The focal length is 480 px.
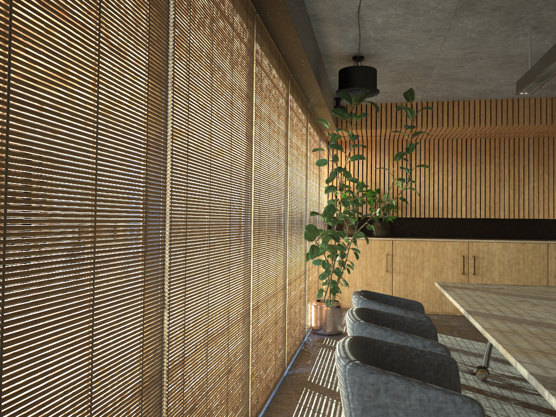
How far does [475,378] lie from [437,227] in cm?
444

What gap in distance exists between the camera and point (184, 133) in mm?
2229

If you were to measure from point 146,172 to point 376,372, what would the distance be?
1281 millimetres

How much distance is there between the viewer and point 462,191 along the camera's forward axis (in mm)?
8667

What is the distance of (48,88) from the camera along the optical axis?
1.29m

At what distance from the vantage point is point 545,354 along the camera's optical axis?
228cm

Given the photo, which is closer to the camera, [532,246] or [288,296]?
[288,296]

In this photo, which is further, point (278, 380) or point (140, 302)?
point (278, 380)

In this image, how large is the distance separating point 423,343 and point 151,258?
1.78 metres

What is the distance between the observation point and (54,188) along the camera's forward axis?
5.69 m

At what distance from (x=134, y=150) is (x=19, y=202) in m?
0.62

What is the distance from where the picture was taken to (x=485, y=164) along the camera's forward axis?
864 cm

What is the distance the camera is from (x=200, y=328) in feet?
8.04

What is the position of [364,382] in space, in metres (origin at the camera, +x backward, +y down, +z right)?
(-2.08, 0.75, 0.37)

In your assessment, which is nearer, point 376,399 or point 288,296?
point 376,399

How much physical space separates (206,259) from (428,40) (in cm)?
390

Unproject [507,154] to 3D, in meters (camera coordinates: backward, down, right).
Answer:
(-8.54, -0.96, 4.08)

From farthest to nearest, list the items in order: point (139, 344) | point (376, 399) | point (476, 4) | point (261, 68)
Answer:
point (476, 4) → point (261, 68) → point (376, 399) → point (139, 344)

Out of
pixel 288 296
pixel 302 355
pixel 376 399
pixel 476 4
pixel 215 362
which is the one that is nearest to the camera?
pixel 376 399

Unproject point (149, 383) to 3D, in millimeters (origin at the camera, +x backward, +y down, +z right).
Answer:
(-1897, 688, -506)

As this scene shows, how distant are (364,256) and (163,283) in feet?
21.9

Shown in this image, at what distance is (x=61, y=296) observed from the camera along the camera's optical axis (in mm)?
1357

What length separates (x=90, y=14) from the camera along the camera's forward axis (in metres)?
1.49
